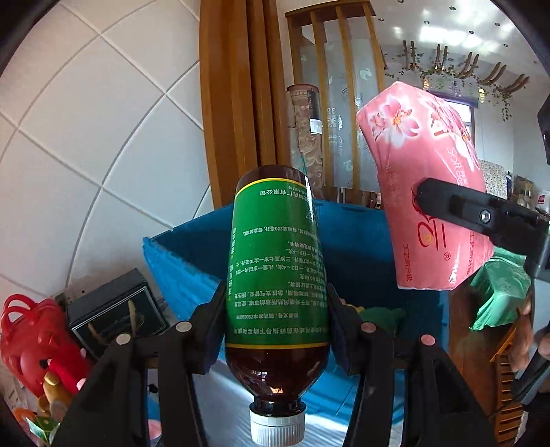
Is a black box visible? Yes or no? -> yes
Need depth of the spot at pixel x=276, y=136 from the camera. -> about 100.3 centimeters
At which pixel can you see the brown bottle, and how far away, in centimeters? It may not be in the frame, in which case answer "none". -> x=276, y=271, 8.7 centimeters
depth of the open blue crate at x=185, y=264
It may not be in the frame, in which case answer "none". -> about 30.6 centimeters
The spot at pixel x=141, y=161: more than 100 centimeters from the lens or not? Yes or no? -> no
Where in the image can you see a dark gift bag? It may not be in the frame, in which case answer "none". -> none
